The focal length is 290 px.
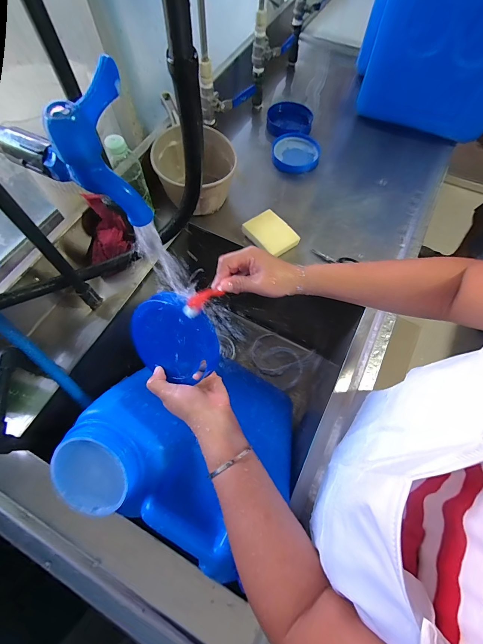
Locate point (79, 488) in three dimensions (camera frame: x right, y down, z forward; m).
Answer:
(-0.214, 0.221, 0.388)

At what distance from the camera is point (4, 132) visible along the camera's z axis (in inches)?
9.01

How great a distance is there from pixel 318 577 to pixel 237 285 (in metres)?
0.325

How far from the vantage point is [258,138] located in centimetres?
88.7

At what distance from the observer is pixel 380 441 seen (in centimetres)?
28.9

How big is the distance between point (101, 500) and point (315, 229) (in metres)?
0.637

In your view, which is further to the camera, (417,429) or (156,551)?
(156,551)

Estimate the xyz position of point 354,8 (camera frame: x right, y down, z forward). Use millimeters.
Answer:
(460, -1270, 1188)

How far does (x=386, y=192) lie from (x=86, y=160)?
715mm

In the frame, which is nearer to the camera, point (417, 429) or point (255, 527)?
point (417, 429)

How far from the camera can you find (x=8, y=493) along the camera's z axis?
46.3 cm

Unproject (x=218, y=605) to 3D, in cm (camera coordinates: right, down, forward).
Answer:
(-3.1, 38.5, 39.8)

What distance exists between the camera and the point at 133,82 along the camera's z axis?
2.092 feet

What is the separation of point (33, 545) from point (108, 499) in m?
0.145

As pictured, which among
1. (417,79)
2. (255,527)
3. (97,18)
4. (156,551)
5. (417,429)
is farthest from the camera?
(417,79)

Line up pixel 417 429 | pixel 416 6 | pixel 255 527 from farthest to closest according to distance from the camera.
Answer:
pixel 416 6 → pixel 255 527 → pixel 417 429

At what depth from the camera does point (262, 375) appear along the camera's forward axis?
0.873 meters

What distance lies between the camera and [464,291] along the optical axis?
349 millimetres

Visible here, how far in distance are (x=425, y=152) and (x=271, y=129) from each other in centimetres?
41.2

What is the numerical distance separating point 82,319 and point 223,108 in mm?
524

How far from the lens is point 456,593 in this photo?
16.2 centimetres

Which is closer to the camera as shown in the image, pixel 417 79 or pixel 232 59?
pixel 417 79

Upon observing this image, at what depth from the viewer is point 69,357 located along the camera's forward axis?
0.598m
